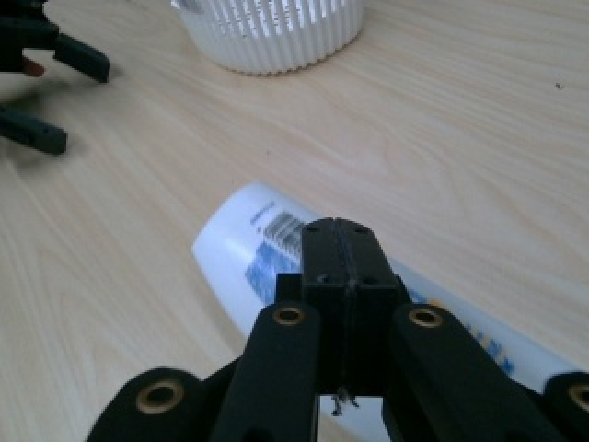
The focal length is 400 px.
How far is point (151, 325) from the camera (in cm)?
19.2
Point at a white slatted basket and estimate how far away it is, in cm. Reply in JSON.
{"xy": [265, 37], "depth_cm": 25.9}
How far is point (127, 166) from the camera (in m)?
0.264
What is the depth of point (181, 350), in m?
0.181
